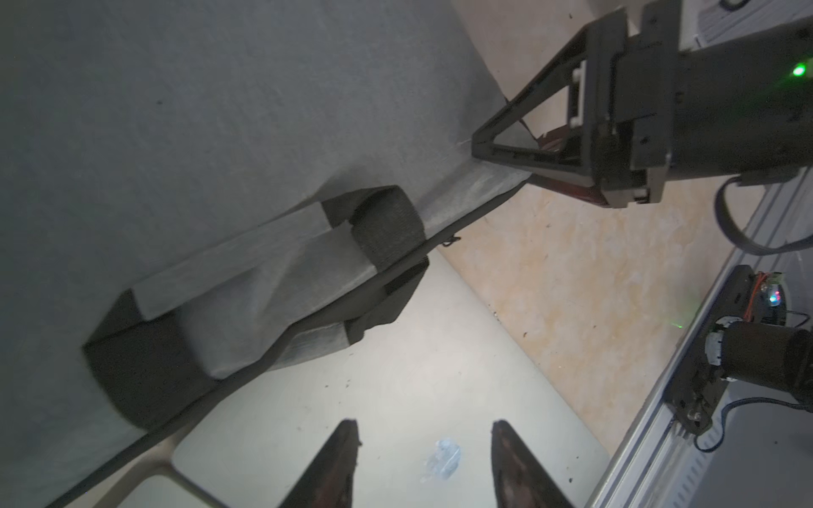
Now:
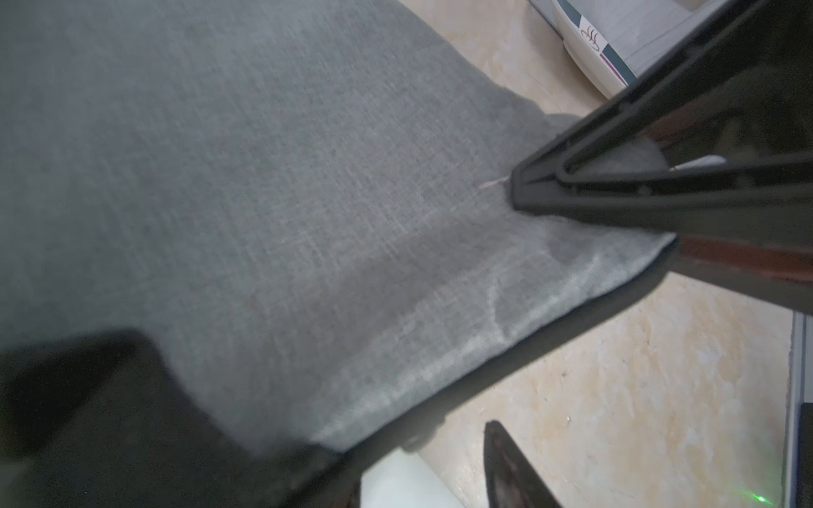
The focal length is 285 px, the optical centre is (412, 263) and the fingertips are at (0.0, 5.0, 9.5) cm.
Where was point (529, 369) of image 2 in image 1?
[523, 220]
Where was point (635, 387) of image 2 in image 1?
[601, 240]
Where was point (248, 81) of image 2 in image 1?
out of view
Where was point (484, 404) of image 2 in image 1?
[488, 239]
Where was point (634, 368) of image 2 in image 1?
[603, 227]
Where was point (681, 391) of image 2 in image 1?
[637, 247]
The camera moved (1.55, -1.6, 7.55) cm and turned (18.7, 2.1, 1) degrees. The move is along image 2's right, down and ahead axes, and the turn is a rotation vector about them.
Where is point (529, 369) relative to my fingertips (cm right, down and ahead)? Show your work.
Match in image 1: (523, 220)
Lens distortion: small, but non-square pixels can throw off triangulation
Depth by eye ≈ 17.8 cm
Right of the camera ≈ 7.3 cm
Down from the camera ≈ 6.2 cm
From the fingertips = (right, down, depth) - fingertips = (7.3, 6.2, 17.8) - (0.0, 5.0, 9.5) = (7.3, 1.2, 8.3) cm
Is that point where the fingertips would close? no
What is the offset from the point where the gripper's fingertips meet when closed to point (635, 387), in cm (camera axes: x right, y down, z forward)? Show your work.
Match in image 1: (601, 240)
Lens distortion: small, but non-square pixels can throw off triangulation
Depth by eye ≈ 20.5 cm
Right of the camera ≈ 16.1 cm
Down from the camera ≈ 8.3 cm
From the fingertips = (right, down, depth) - fingertips = (16.1, 8.3, 20.5) - (0.0, 5.0, 9.5) = (16.1, 3.3, 11.0) cm
Is that point where the fingertips would close? no
